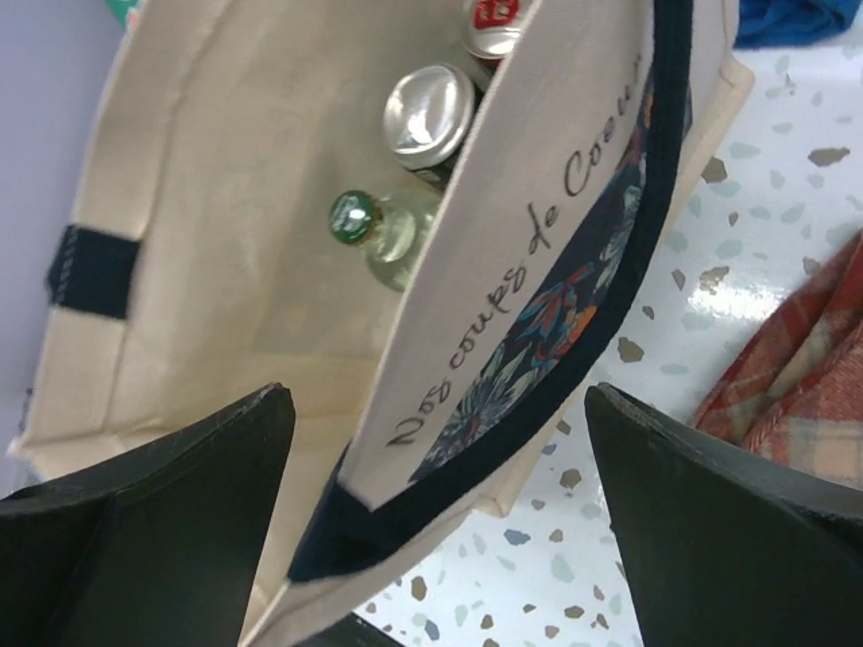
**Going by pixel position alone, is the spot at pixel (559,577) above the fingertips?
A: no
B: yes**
A

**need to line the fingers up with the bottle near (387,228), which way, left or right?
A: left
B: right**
A

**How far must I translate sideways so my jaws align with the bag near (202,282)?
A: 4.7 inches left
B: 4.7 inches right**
A

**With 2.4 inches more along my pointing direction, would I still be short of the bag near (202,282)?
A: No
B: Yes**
B

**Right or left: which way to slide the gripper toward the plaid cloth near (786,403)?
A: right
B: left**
A

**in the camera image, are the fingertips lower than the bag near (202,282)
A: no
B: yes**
B

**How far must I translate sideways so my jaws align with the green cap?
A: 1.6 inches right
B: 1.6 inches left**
B

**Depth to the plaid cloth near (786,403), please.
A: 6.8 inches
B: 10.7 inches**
B

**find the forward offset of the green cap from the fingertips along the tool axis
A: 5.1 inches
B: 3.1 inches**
A

